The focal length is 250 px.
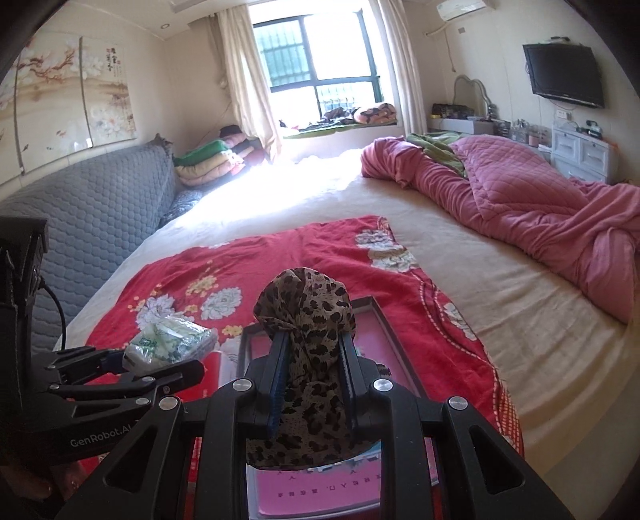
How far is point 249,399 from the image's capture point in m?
0.074

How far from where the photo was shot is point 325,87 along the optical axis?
2.811 metres

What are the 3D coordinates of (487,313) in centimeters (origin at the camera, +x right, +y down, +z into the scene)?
(28.9, 6.6, 34.0)

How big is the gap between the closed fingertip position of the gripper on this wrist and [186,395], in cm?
21.0

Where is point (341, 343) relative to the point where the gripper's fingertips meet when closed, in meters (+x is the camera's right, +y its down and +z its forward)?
(0.011, -0.005, -0.019)

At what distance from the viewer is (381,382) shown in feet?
0.262

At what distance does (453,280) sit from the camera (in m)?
0.432

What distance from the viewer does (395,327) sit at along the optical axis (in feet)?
1.203

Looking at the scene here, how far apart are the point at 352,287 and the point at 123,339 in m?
0.563

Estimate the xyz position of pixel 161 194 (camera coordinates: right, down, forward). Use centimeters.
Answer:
(-102.8, -53.3, 135.7)

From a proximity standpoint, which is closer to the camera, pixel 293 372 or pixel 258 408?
pixel 258 408

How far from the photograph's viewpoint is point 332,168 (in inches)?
56.99

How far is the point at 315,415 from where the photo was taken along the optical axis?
95mm

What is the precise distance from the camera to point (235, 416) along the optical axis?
0.210 ft

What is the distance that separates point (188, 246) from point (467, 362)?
36.49 inches

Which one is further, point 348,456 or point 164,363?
point 164,363

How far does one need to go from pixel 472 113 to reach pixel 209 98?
3.232 m

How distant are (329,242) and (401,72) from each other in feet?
9.159

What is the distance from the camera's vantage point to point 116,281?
753 millimetres

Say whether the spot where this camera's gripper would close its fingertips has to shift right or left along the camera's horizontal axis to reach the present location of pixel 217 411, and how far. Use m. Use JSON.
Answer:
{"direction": "left", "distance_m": 0.032}

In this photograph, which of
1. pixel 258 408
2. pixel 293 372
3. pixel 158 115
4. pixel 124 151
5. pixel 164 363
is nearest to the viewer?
pixel 258 408

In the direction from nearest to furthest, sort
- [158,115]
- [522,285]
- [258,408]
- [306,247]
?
[258,408], [522,285], [306,247], [158,115]

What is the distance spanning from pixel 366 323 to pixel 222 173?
1.825 meters

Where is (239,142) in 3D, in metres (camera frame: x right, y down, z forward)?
(-0.774, -1.338, 2.180)

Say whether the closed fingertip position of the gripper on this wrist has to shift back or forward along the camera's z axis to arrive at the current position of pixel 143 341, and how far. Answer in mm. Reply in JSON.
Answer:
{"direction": "forward", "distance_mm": 21}

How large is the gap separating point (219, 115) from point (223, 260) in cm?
251.2
